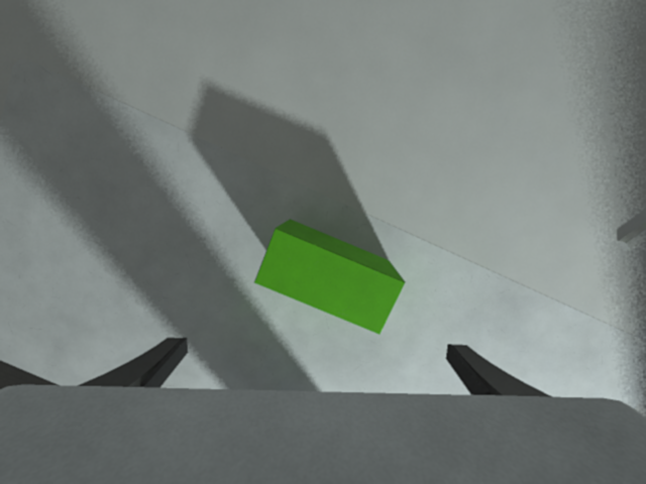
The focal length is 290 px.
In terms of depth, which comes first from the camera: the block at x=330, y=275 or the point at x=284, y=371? the block at x=330, y=275
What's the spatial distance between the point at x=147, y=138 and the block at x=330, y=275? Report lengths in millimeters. about 220 mm
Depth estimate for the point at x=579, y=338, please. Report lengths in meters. about 0.292 m
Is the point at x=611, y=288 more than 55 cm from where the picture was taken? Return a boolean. false
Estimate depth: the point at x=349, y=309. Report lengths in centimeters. about 22.3 cm
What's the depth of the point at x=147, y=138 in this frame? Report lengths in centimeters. about 27.8 cm
